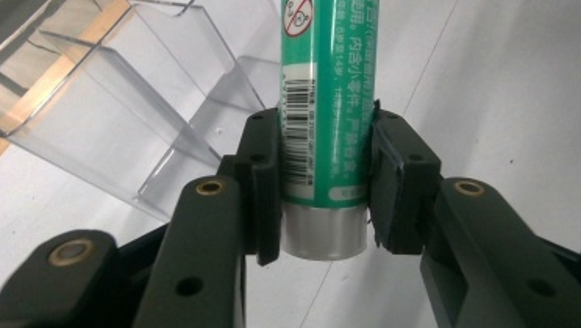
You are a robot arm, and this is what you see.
- the green tube at <327, 100> camera depth (cm): 8
- camera depth of the spot at <281, 275> (cm): 16
- the green tube at <327, 100> / the spot at <117, 131> distance (cm): 9
- Euclidean distance the spot at <372, 258> to the spot at <281, 275> (cm): 4
